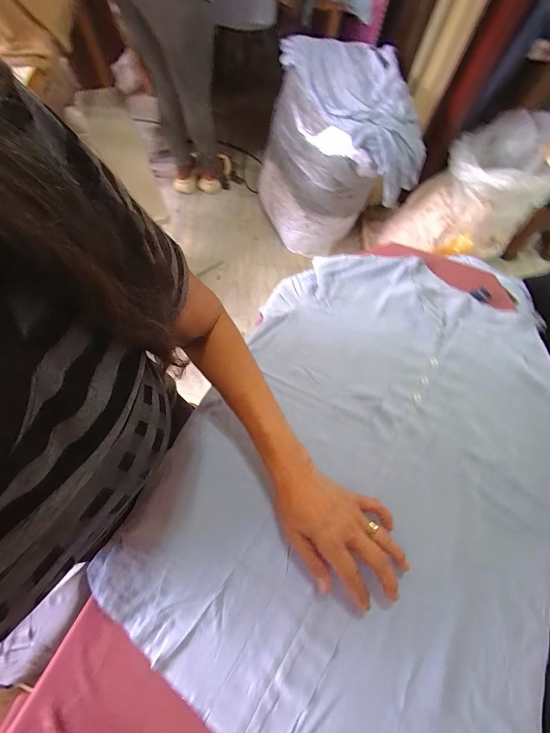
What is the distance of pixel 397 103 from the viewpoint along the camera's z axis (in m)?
1.114

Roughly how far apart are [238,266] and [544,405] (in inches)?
55.89

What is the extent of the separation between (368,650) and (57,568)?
1.042 feet

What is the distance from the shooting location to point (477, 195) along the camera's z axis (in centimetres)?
117.8

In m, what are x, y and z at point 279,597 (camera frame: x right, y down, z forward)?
(0.005, 0.257, 0.342)

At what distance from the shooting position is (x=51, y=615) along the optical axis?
0.634m

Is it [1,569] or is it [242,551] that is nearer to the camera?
[1,569]

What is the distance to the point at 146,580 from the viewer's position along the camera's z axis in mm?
352

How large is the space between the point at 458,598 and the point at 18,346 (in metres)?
0.466

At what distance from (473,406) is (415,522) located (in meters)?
0.179

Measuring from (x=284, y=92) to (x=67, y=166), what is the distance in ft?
4.795

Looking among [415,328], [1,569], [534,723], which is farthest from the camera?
[415,328]

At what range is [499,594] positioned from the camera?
1.115 feet

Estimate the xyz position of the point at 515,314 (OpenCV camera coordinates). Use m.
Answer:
(0.385, -0.084, 0.492)

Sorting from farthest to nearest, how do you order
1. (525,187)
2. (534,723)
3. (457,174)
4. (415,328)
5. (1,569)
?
(457,174) → (525,187) → (415,328) → (534,723) → (1,569)

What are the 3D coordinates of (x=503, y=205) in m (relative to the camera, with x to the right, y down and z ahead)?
(0.847, -0.595, 1.135)

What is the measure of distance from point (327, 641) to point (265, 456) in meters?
0.203

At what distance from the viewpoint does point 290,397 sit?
1.457 feet

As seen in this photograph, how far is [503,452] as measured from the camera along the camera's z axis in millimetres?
398

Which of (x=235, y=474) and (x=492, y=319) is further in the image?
(x=492, y=319)

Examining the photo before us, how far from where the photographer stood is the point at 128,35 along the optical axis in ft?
5.258

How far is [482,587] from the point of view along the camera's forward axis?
0.345 m

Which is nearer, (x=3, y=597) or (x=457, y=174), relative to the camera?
(x=3, y=597)
